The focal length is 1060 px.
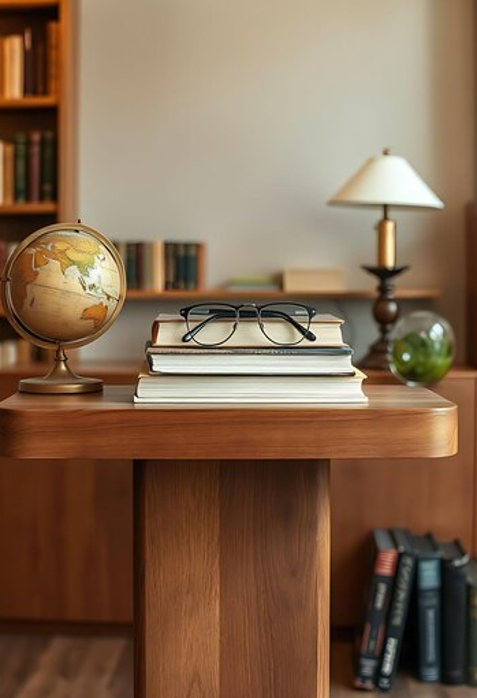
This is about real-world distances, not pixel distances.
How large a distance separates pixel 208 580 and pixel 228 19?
2.48 metres

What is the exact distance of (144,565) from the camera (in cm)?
166

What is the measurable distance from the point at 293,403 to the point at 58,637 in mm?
2097

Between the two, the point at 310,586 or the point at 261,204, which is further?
the point at 261,204

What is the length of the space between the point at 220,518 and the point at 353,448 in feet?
0.98

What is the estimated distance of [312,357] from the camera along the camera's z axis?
1.52 m

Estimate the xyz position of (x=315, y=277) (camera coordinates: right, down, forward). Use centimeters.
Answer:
(25, -24, 354)

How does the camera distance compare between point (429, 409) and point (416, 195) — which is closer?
point (429, 409)

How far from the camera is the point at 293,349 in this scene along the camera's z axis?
1.52 metres

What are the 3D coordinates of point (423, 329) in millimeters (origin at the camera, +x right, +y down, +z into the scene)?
(534, -57, 3088)

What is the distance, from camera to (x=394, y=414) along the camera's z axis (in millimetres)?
1460

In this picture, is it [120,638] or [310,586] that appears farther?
[120,638]

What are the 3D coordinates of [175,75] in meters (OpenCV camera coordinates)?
(-0.22, -0.94, 3.67)

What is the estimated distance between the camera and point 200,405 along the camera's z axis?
4.90 ft

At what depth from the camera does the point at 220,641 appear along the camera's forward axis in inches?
65.6

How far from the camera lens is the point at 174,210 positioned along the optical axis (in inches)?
145

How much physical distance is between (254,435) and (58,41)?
2.44m

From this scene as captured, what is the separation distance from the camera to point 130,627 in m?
3.33

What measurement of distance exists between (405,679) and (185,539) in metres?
1.61

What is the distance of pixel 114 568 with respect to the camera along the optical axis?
3.29m

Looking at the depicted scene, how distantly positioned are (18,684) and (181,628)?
56.8 inches
